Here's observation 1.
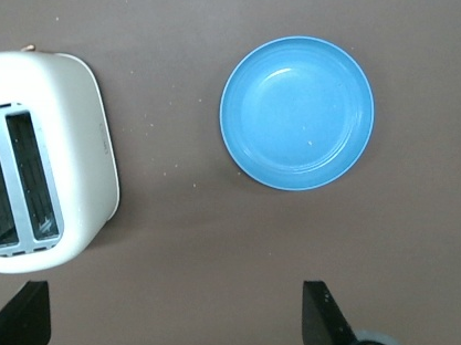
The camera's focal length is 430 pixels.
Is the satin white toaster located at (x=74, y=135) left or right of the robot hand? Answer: Left
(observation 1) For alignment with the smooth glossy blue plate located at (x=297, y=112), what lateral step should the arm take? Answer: Right 0.132 m
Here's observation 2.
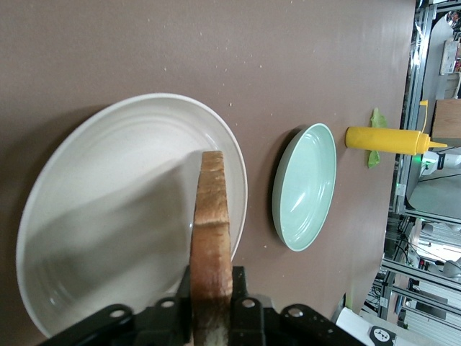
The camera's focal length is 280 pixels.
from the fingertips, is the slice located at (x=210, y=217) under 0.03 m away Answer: No
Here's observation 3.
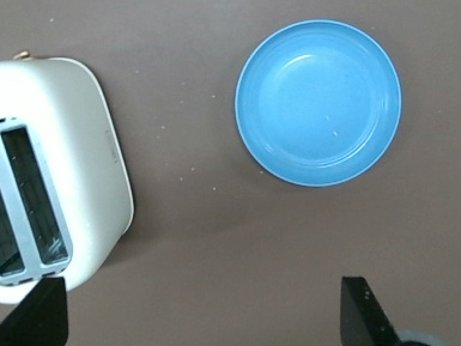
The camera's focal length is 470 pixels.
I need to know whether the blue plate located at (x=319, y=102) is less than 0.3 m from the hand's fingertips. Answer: No
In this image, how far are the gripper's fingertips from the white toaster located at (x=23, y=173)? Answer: 0.330 m
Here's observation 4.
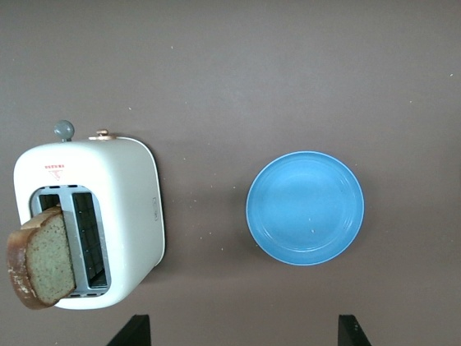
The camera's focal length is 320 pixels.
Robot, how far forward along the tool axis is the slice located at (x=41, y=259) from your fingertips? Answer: 0.196 m
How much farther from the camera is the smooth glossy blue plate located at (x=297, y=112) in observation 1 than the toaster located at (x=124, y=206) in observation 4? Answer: 0.152 m
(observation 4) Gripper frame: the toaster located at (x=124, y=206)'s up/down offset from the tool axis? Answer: Up 0.032 m
